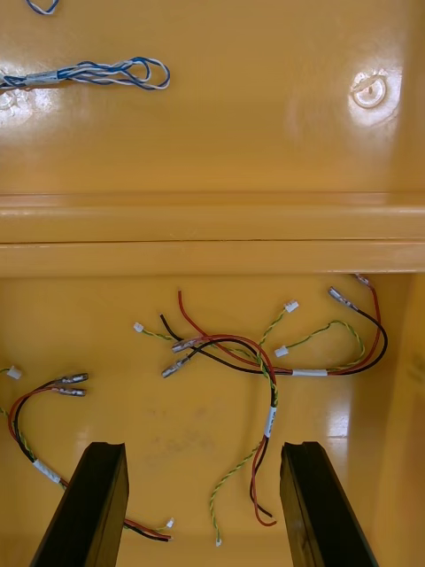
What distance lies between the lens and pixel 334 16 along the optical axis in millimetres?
183

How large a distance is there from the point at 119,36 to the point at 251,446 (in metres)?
0.272

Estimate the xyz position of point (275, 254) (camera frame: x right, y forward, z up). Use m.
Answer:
(0.031, 0.153, 0.012)

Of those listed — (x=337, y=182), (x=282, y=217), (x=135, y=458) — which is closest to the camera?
(x=282, y=217)

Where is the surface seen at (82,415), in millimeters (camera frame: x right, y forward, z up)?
(-86, 245, -94)

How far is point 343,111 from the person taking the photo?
7.72 inches

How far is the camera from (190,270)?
15.4 centimetres

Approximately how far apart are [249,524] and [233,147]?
0.280 metres

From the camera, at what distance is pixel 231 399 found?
243 mm

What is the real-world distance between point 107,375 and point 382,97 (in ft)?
0.784

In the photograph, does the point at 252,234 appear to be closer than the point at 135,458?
Yes

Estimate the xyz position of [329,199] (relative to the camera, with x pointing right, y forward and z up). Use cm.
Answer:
(7.1, 19.9, 4.8)

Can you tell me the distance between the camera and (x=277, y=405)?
0.246m

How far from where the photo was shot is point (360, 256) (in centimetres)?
15.4

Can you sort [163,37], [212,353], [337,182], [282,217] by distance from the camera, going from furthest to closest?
[212,353] → [337,182] → [163,37] → [282,217]

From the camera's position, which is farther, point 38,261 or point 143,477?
point 143,477

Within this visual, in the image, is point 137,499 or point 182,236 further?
point 137,499

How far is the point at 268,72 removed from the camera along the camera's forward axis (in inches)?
7.47

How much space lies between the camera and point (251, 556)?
0.283m

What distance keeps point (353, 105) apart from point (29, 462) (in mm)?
322

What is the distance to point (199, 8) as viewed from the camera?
0.593ft

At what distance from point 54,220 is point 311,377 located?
0.620ft

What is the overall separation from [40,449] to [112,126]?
0.228 metres
